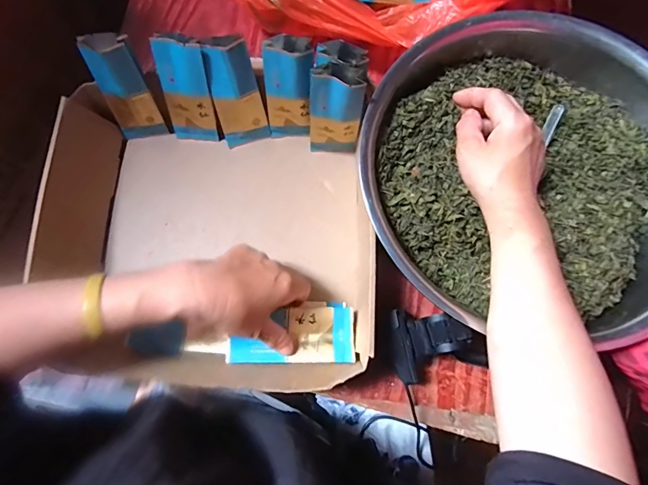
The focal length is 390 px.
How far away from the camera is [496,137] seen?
350 mm

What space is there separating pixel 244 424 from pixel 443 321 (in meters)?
0.211

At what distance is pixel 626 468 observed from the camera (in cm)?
26.4

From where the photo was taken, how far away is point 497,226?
34.2 centimetres

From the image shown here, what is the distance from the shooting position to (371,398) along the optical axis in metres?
0.436

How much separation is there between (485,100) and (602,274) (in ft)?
0.616

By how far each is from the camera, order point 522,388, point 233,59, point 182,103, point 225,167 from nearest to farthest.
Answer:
point 522,388 → point 233,59 → point 182,103 → point 225,167

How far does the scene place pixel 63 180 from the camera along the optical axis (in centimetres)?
40.3

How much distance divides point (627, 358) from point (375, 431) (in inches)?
10.13

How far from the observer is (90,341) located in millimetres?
307

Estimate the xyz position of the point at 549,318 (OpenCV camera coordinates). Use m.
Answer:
(0.168, 0.057, 0.310)

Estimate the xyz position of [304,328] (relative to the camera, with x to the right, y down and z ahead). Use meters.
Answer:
(-0.021, 0.088, 0.414)

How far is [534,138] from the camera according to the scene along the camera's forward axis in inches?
13.64

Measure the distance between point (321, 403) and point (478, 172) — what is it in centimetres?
34.2

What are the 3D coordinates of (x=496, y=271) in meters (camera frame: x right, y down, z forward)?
(0.144, 0.024, 0.340)

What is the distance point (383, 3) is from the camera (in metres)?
0.476

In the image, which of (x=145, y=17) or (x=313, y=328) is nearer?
(x=313, y=328)

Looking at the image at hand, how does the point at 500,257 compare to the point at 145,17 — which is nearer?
the point at 500,257

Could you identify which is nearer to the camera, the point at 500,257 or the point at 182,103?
the point at 500,257

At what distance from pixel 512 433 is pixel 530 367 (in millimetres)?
49

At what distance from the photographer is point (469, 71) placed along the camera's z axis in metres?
0.429

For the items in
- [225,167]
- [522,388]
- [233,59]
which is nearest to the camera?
[522,388]

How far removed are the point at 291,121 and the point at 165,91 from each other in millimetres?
144
